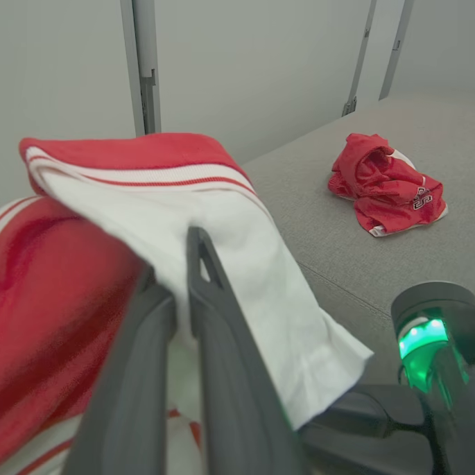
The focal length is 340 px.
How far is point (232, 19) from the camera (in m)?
0.808
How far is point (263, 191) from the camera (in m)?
0.569
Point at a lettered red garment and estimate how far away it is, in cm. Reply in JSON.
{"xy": [385, 184], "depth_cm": 46.4}
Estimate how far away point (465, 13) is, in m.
1.078
